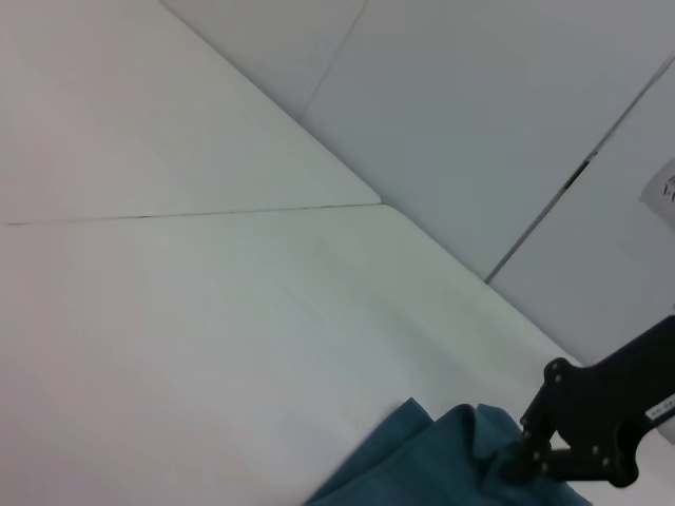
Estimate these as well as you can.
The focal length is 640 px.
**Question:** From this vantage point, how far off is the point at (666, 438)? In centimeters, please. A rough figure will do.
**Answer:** roughly 76 cm

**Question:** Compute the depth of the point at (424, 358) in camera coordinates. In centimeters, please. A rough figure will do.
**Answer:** roughly 59 cm

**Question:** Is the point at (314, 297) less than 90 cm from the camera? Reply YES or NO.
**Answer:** YES

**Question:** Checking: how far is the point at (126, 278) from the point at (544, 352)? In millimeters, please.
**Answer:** roughly 524 mm

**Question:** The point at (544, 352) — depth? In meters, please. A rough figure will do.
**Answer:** roughly 0.77 m

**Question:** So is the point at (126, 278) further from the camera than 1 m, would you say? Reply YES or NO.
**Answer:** NO

